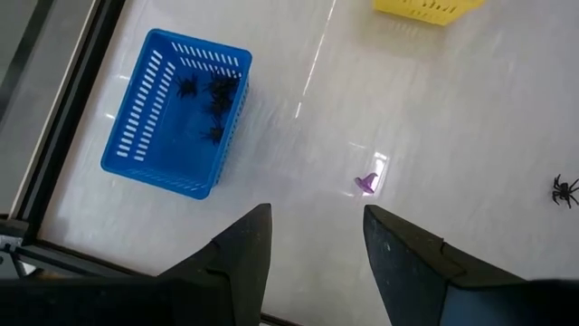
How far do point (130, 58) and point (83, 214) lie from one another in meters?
0.195

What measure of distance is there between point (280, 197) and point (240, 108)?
10.7 centimetres

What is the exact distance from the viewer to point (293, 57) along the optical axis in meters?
0.346

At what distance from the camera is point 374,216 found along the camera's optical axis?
0.094 m

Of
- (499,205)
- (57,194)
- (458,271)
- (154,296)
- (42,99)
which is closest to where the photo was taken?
(154,296)

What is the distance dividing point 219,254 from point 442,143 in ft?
1.045

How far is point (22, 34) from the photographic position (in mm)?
1320

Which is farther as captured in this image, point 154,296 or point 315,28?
point 315,28

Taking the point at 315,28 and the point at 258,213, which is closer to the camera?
the point at 258,213

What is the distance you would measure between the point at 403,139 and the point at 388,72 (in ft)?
0.258

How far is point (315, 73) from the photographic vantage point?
1.122ft

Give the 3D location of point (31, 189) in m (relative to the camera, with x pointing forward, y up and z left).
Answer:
(0.331, -0.027, 0.298)

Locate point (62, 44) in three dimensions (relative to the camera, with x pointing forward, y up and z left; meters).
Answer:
(1.296, 0.542, 1.025)

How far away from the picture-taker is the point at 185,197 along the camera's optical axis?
0.333 m

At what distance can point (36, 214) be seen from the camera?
0.333 metres

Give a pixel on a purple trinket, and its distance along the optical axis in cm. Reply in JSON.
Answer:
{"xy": [365, 184], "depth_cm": 32.3}

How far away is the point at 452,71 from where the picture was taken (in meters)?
0.332

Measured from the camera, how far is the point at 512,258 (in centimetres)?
30.5
